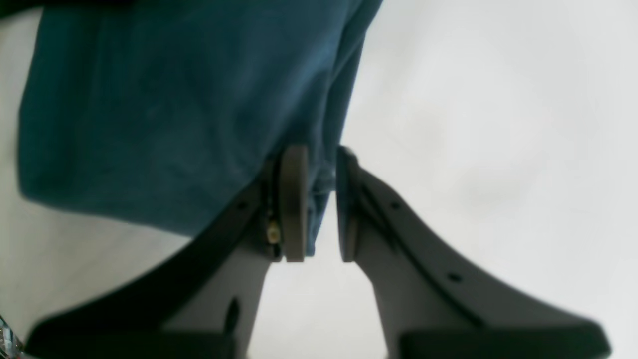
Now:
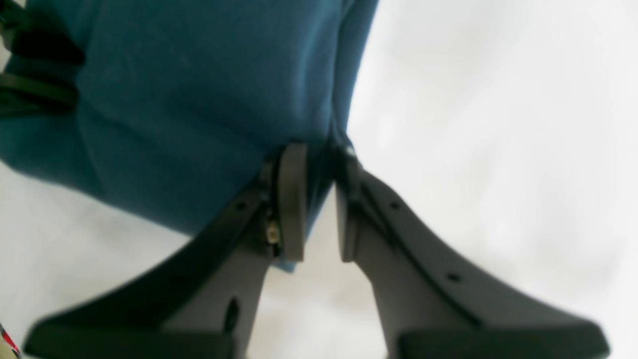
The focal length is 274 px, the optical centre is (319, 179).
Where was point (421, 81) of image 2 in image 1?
[400, 153]
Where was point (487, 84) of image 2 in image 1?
[440, 160]
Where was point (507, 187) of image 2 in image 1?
[448, 227]
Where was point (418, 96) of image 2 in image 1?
[397, 164]
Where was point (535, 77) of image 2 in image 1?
[469, 159]
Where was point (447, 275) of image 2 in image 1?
on the gripper
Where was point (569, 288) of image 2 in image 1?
hidden
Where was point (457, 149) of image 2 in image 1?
[420, 201]
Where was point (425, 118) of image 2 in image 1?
[401, 178]
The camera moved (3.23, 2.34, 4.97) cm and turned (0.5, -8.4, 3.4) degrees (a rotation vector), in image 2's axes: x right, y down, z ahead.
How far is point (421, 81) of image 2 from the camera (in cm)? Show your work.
In image 1: (400, 153)
Lens distortion: small
Without the rotation = (400, 153) rotated by (-0.5, 8.4, -3.4) degrees = (444, 148)
Shift in y = 148 − 81 = 67 px
Pixels from centre = 148 − 179 = -31 px
Depth = (focal length × move down − pixels from centre × move ahead) ÷ shift = (274 × 2.34 − (-31) × 4.97) ÷ 67 = (641.16 − (-154.07)) ÷ 67 = 795.23 ÷ 67 = 11.9 cm
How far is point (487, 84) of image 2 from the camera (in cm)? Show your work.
In image 1: (440, 160)
Lens distortion: small
Without the rotation = (440, 160) rotated by (-0.5, 8.4, -3.4) degrees = (490, 152)
Shift in y = 152 − 84 = 68 px
Pixels from centre = 152 − 179 = -27 px
Depth = (focal length × move down − pixels from centre × move ahead) ÷ shift = (274 × 2.34 − (-27) × 4.97) ÷ 68 = (641.16 − (-134.19)) ÷ 68 = 775.35 ÷ 68 = 11.4 cm
